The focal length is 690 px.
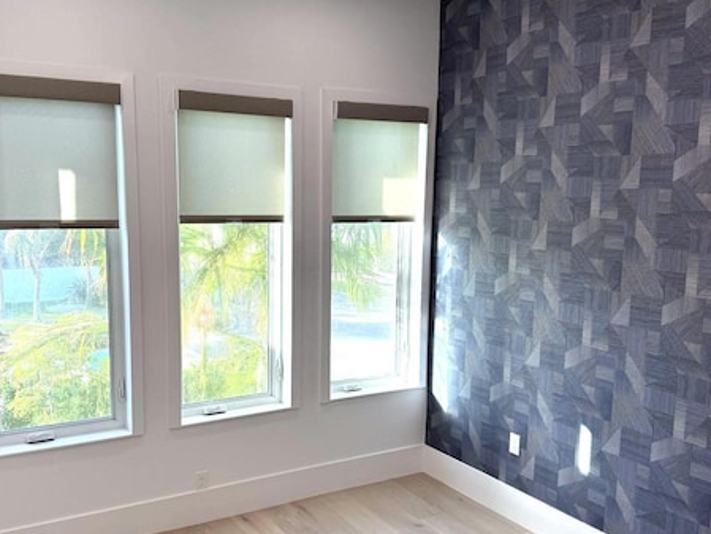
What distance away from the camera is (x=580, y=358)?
10.7 feet

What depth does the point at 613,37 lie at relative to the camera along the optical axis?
3.09 meters

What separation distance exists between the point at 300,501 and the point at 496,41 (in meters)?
2.66

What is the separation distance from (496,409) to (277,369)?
1.19m

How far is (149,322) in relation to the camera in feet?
10.5

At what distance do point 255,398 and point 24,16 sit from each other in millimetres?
2140

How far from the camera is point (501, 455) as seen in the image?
3689 millimetres

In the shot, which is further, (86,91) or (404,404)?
(404,404)

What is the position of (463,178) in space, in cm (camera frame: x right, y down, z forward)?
(59, -49, 387)

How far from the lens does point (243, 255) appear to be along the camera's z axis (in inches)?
140

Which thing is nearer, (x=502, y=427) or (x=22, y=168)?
(x=22, y=168)

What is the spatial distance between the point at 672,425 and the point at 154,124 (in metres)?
2.59

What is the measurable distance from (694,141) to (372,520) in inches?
91.3

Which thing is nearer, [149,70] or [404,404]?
[149,70]

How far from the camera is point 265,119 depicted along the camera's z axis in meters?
3.48

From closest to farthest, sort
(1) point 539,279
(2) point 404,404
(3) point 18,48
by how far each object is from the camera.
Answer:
(3) point 18,48
(1) point 539,279
(2) point 404,404

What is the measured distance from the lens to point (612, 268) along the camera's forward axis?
3.09m

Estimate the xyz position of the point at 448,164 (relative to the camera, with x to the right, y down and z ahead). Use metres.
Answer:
(0.52, -0.58, 3.96)

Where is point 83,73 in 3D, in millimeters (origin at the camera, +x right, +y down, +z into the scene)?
(-1190, -843, 2952)

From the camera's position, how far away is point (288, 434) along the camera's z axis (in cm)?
370

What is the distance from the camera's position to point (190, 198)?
3.30m

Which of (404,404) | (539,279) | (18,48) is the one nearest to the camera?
(18,48)

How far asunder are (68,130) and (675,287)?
8.64 feet
